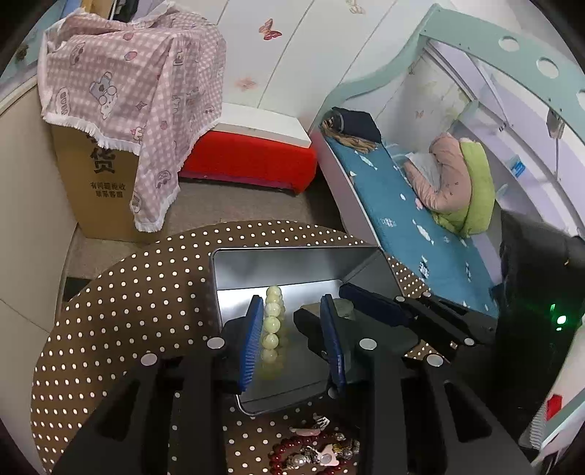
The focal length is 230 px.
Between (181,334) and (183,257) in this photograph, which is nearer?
(181,334)

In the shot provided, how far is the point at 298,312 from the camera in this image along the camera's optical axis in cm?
14.4

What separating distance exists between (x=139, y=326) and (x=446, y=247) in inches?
54.15

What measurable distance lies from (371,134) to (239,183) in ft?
2.806

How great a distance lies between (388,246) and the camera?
823 millimetres

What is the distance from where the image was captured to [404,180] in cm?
132.0

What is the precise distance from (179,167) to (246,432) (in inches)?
31.26

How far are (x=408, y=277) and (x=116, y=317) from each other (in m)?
0.347

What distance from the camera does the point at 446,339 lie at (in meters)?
0.107

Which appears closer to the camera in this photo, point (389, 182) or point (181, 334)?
point (181, 334)

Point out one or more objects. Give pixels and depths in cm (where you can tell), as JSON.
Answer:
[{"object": "dark red bead bracelet", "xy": [288, 449]}, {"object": "pale green bead bracelet", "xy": [272, 329]}, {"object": "metal tin", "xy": [293, 262], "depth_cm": 16.8}, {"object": "round bench", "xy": [127, 292], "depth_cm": 14.4}]

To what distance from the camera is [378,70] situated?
1.038 metres

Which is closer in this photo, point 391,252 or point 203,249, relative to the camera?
point 203,249

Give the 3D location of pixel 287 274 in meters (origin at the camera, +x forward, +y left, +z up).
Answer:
(0.187, 0.005, -0.025)

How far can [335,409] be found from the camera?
0.156 m

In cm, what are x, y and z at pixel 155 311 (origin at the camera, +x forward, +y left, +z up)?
(14.8, 10.9, -5.2)

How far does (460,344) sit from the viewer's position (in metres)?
0.096

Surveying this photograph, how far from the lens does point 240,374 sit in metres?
0.068
